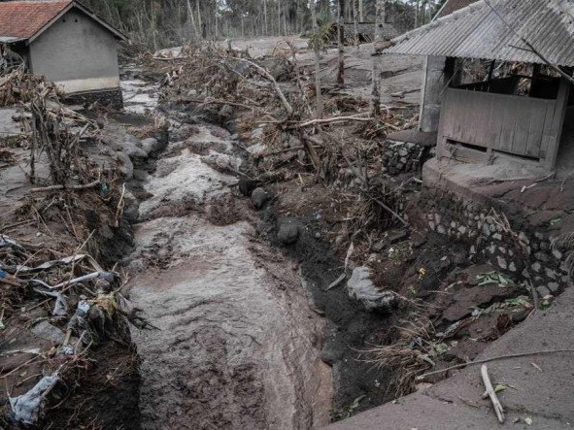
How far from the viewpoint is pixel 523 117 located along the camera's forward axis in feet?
25.1

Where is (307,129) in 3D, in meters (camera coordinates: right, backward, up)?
(0.53, -13.25, 2.28)

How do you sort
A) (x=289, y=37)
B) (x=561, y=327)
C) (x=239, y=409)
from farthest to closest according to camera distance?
(x=289, y=37), (x=239, y=409), (x=561, y=327)

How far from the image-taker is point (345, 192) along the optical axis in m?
11.1

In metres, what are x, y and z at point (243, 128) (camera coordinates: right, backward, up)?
(-1.65, -18.43, 3.23)

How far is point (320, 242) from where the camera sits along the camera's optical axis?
10358 millimetres

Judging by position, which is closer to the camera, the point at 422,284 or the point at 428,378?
the point at 428,378

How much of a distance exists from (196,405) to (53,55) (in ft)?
56.2

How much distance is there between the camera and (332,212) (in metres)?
10.8

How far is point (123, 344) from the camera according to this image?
21.1 feet

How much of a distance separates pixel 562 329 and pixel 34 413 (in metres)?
5.35

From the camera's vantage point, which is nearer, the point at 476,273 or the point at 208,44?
the point at 476,273

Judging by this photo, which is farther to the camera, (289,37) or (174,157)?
(289,37)

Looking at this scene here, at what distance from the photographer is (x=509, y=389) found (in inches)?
176

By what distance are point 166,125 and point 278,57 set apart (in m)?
8.24

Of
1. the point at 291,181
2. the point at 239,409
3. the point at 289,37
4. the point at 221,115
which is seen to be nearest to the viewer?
the point at 239,409

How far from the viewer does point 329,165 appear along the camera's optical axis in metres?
11.8

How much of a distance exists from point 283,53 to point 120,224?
16382mm

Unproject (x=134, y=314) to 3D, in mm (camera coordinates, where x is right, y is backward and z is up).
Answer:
(-2196, -7005, -1425)

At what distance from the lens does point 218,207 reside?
12968 mm

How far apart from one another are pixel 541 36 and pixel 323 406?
5928 millimetres

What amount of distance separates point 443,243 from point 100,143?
10680 mm

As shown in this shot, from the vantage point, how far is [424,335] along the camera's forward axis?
273 inches
